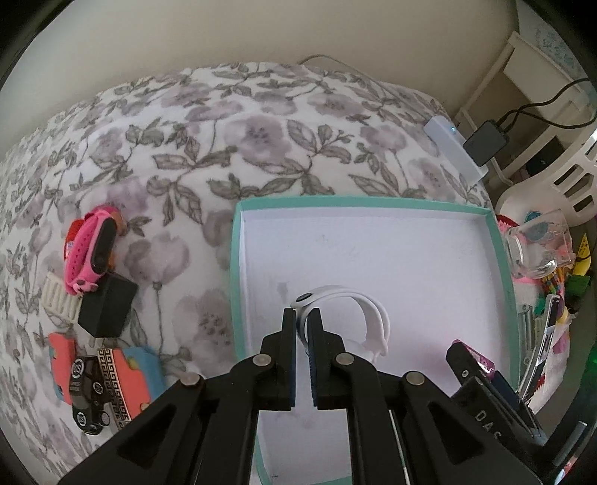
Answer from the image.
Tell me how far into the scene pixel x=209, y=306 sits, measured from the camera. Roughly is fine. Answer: 0.16 m, roughly.
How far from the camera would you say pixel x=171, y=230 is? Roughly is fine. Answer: 0.18 m.
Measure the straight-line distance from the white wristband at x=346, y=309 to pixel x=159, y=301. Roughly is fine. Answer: That's roughly 0.15 m.
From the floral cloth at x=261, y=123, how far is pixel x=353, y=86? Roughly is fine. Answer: Somewhere around 0.18 m.
